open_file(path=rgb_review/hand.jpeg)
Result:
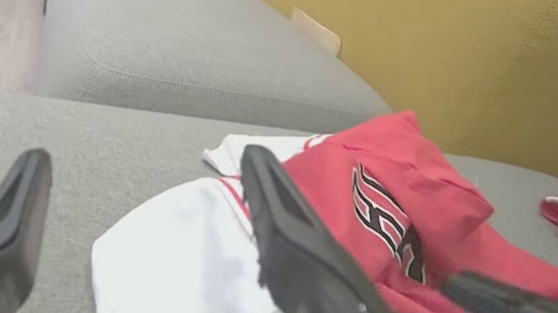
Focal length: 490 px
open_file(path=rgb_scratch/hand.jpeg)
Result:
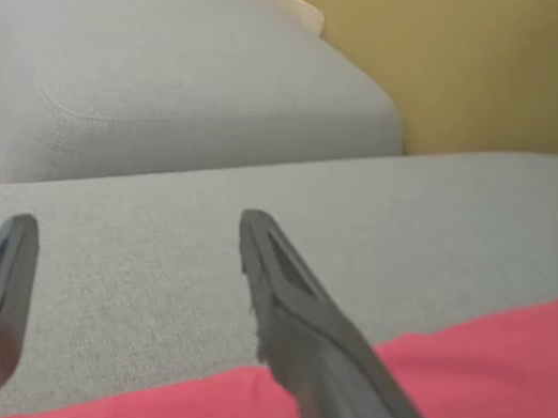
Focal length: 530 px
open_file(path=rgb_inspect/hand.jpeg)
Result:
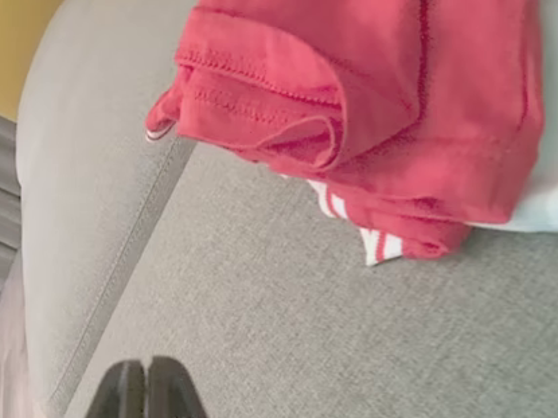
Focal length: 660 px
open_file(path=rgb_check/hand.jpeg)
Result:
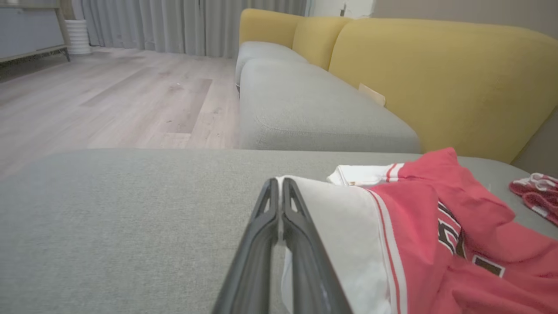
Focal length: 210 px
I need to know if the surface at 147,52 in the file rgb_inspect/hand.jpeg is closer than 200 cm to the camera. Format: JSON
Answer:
{"answer": true}
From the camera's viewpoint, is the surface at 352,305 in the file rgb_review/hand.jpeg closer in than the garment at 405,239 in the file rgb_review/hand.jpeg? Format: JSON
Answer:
{"answer": true}
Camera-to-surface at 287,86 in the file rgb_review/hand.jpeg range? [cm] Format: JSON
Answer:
{"answer_cm": 78}
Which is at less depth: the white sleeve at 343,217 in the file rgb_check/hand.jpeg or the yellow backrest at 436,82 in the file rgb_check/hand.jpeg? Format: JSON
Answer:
{"answer": "white sleeve"}
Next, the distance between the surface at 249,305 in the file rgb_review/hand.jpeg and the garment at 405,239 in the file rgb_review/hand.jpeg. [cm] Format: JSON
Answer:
{"answer_cm": 13}
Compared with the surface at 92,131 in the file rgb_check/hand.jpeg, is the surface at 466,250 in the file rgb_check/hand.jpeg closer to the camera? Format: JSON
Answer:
{"answer": true}
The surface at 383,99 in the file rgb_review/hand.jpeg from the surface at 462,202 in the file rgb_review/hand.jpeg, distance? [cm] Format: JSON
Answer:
{"answer_cm": 62}
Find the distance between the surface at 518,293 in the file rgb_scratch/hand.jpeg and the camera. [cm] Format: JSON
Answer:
{"answer_cm": 46}
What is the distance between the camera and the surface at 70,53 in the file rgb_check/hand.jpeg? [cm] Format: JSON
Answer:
{"answer_cm": 227}
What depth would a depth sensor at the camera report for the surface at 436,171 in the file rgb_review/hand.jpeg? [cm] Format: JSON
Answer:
{"answer_cm": 35}
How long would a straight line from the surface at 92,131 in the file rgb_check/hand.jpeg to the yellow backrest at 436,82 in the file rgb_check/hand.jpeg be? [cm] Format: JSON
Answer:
{"answer_cm": 152}
